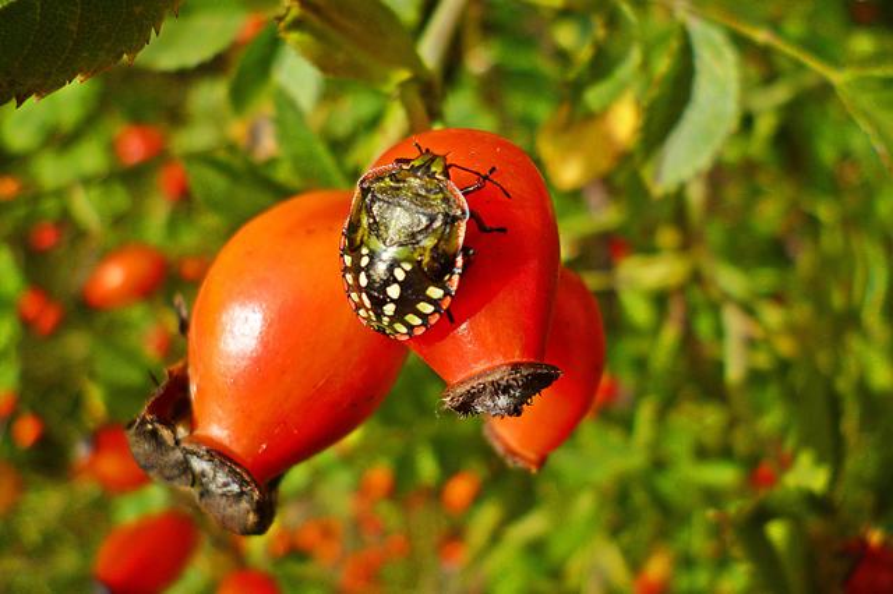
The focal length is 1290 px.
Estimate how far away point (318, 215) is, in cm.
10.9
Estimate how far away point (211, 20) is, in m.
0.152
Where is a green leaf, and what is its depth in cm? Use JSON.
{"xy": [701, 109], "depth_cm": 13.7}
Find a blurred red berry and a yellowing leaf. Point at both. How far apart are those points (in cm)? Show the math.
Blurred red berry: pixel (124, 276), depth ≈ 23.1 cm
Yellowing leaf: pixel (588, 142), depth ≈ 15.2 cm
Offset across the image ≈ 7.6 cm
Depth offset = 23.1 − 15.2 = 7.9 cm
Total distance = √(offset across the image² + depth offset²) = √(7.6² + 7.9²) = 11.0 cm
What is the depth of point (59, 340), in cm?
26.3
